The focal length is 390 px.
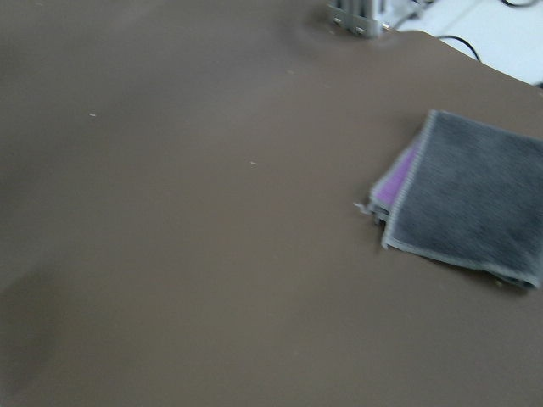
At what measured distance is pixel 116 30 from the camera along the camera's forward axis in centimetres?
56.6

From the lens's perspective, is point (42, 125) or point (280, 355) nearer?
point (280, 355)

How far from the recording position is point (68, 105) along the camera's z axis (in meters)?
0.49

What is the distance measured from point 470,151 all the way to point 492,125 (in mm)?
41

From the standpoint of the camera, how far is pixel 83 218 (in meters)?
0.39

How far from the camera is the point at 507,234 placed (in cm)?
27.7

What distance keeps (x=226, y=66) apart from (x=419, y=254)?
310 millimetres

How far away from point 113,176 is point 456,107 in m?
0.34

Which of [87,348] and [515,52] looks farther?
[515,52]

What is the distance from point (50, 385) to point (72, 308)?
0.201ft

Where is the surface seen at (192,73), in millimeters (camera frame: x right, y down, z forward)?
(-96, -155, 471)

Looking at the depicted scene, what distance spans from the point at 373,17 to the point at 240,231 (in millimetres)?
258

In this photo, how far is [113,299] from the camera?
33.2cm

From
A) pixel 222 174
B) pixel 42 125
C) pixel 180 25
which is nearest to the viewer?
pixel 222 174

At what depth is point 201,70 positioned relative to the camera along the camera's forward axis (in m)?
0.47

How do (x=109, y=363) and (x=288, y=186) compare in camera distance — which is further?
(x=288, y=186)

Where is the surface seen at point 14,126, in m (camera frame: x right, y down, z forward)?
(-0.327, -0.096, 0.497)

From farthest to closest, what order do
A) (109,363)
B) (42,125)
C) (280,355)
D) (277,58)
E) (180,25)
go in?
1. (180,25)
2. (42,125)
3. (277,58)
4. (109,363)
5. (280,355)

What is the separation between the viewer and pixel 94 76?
51.4 centimetres

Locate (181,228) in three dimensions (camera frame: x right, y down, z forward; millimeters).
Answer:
(-82, 24, 355)

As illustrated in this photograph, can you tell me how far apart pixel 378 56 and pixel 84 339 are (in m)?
0.39

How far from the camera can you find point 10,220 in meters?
0.41

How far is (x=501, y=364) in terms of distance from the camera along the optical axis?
0.25 meters
